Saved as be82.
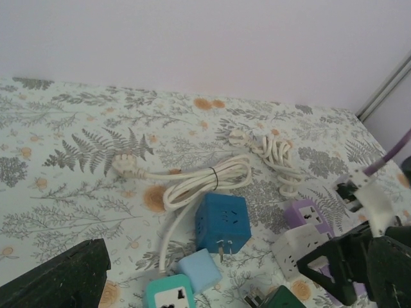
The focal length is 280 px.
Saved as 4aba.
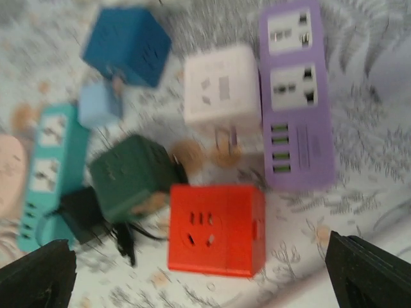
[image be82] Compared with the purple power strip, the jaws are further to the left in the image.
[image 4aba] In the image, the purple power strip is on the right.
